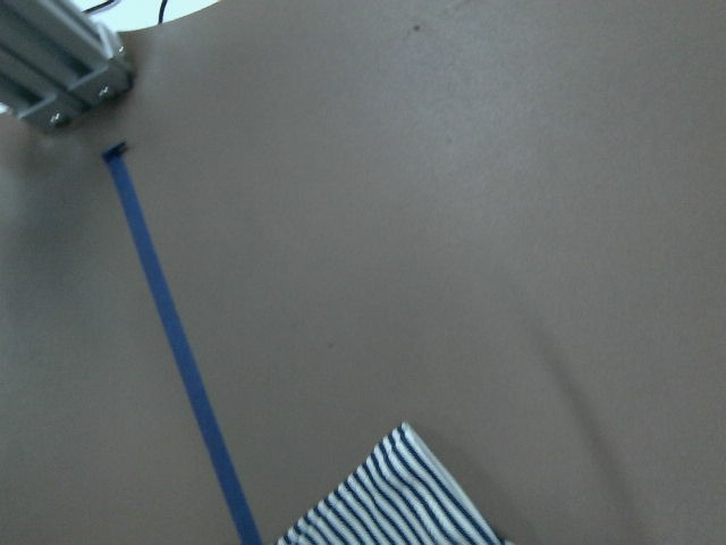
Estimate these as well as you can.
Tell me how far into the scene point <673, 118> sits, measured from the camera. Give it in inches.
Roughly 9.9 inches from the viewpoint.
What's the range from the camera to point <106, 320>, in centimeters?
Close to 28.6 centimeters.
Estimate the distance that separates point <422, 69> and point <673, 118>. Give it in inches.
Around 5.0 inches.
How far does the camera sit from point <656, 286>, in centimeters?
The camera is 24.0 centimeters from point <656, 286>.
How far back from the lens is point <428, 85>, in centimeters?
27.8 centimeters or so.
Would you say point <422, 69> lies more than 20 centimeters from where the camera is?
yes
